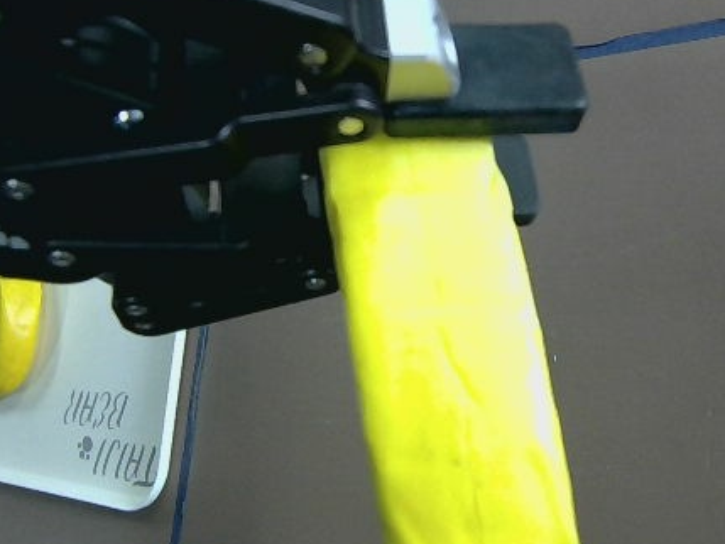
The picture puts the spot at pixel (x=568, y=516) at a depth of fourteen centimetres.
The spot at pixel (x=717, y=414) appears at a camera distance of thirty-seven centimetres.
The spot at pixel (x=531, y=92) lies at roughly fifteen centimetres from the camera.
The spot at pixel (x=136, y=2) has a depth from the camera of thirteen centimetres.
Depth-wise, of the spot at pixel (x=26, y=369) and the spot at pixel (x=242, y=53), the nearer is the spot at pixel (x=242, y=53).
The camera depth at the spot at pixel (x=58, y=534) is sixty-six centimetres.
